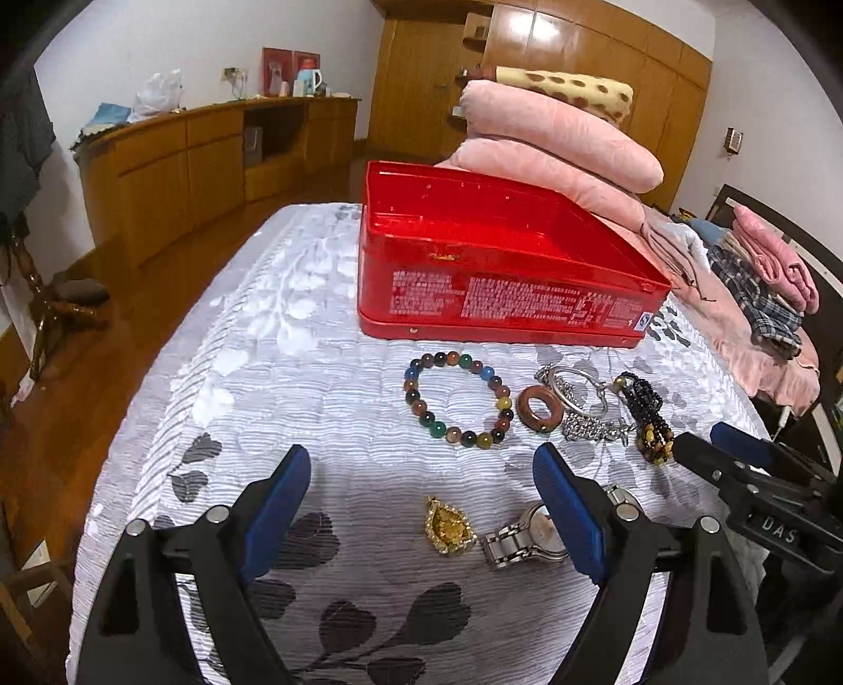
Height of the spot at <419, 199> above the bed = 2.4 cm
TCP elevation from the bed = 2.0 cm
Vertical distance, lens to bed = 13.5 cm
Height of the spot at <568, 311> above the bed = 3.2 cm
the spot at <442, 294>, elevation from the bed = 3.5 cm
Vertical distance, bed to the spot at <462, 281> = 4.5 cm
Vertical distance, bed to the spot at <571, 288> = 5.0 cm
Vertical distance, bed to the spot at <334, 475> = 0.0 cm
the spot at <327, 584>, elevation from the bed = 0.0 cm
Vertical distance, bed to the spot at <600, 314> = 3.2 cm
